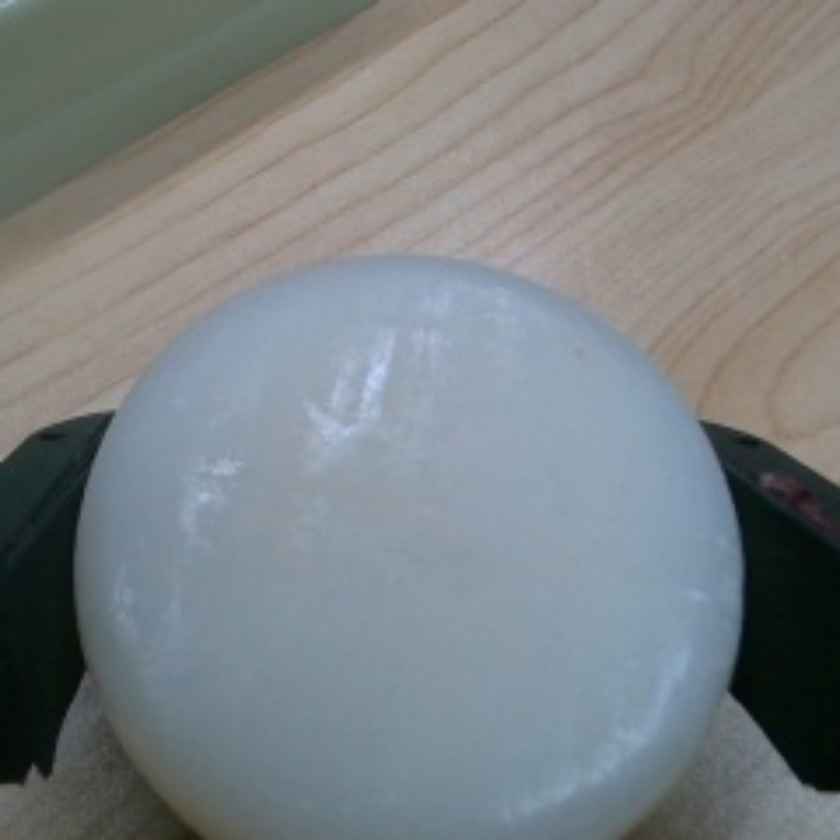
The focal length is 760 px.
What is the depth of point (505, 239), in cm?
13.0
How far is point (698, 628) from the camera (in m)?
0.067
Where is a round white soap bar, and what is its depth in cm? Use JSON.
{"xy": [407, 572], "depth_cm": 6.7}
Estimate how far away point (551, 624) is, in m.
0.065
